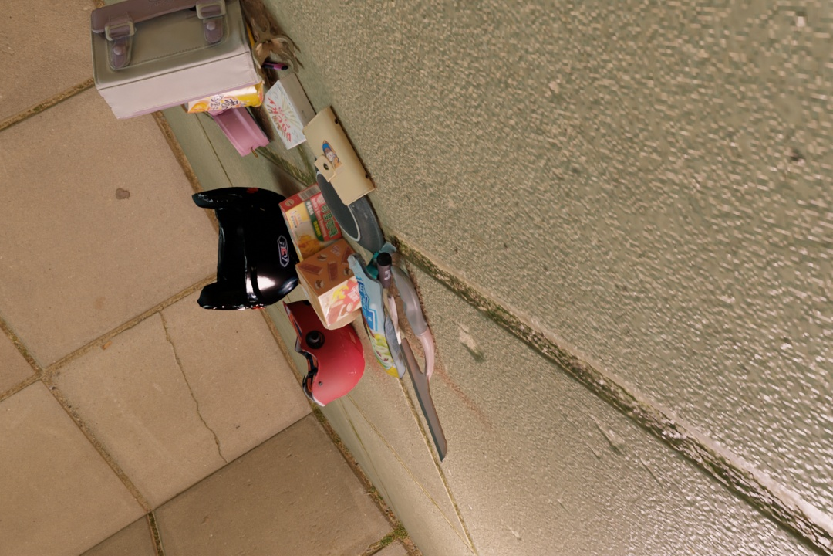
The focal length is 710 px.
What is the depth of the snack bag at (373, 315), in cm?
104.0
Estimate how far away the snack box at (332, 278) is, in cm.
116.0
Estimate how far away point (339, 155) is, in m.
0.878
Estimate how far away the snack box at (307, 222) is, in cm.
113.6
